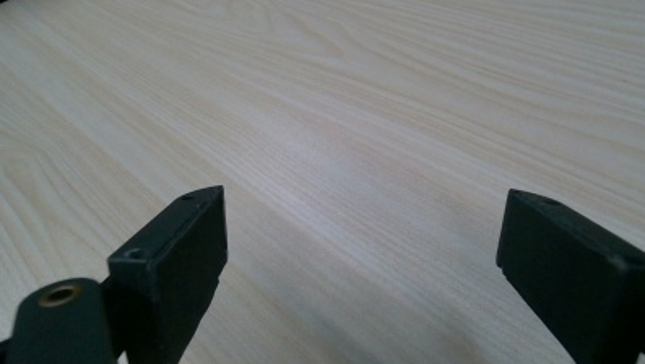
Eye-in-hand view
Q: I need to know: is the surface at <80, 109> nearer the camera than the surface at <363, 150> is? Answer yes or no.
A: no
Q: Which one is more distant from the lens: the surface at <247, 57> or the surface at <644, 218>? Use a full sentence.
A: For the surface at <247, 57> versus the surface at <644, 218>, the deeper object is the surface at <247, 57>.
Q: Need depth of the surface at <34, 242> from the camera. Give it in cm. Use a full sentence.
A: The range from the camera to the surface at <34, 242> is 15.6 cm.
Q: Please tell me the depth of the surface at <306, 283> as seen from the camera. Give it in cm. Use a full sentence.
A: Seen from the camera, the surface at <306, 283> lies at a depth of 13.2 cm.
